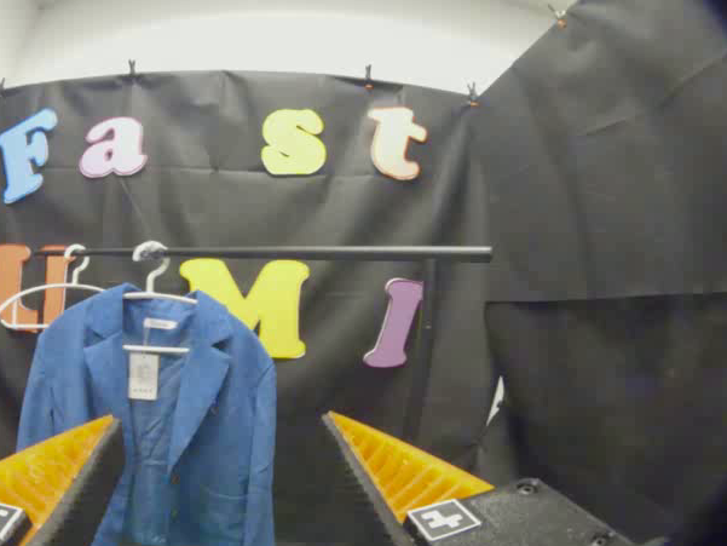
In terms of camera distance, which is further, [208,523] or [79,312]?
[208,523]

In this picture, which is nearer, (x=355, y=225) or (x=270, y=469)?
(x=270, y=469)

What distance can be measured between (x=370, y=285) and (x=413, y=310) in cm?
15.9

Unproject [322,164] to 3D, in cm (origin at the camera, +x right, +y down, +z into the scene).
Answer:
(-11.3, -38.3, 116.1)

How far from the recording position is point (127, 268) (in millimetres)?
937

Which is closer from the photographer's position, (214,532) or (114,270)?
(214,532)

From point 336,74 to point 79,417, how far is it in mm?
1394

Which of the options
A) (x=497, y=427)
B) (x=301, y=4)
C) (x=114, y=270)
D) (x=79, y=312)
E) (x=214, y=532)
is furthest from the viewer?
(x=301, y=4)

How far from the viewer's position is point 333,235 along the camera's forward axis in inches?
44.72

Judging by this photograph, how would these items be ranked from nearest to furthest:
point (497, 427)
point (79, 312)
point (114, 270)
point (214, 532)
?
point (79, 312) → point (214, 532) → point (114, 270) → point (497, 427)

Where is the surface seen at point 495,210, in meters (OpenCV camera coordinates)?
(0.445, -0.221, 1.205)

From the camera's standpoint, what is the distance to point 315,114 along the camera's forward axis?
117.3 centimetres

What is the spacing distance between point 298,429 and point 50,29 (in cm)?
258.0

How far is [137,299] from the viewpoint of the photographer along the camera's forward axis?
0.568m

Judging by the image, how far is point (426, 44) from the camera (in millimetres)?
1630

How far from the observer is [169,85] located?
1028 millimetres

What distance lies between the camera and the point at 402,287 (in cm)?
115.7

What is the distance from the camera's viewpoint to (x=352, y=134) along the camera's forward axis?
1.207 metres

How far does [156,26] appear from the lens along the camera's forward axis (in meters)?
1.371

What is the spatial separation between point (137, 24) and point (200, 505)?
2273mm

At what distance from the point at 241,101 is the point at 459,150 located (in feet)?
2.474

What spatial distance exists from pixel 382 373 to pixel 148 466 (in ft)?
2.438

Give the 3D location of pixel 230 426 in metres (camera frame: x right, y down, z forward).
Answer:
(-0.207, 0.300, 0.581)
